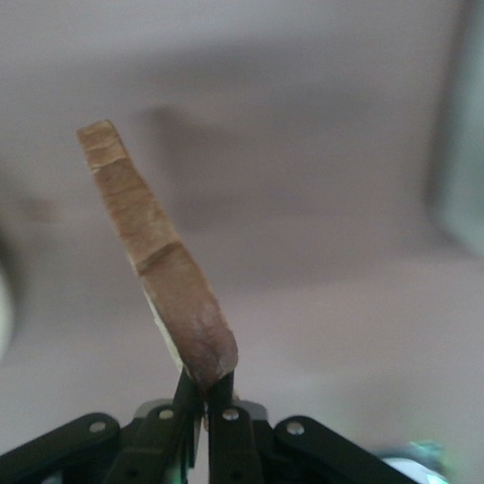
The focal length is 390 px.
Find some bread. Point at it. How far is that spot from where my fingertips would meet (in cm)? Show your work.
Where the fingertips would meet: at (210, 385), depth ≈ 16.4 cm
Bread: at (192, 323), depth ≈ 12.9 cm
Ahead = object depth − fingertip depth = 12.9 − 16.4 = -3.5 cm
Right of the fingertips ≈ -0.4 cm
Down from the fingertips ≈ -3.3 cm
Total distance = √(ahead² + right² + down²) = √((-3.5)² + (-0.4)² + (-3.3)²) = 4.8 cm
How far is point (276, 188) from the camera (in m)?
0.359
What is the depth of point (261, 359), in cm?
46.8
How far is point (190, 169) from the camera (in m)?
0.344
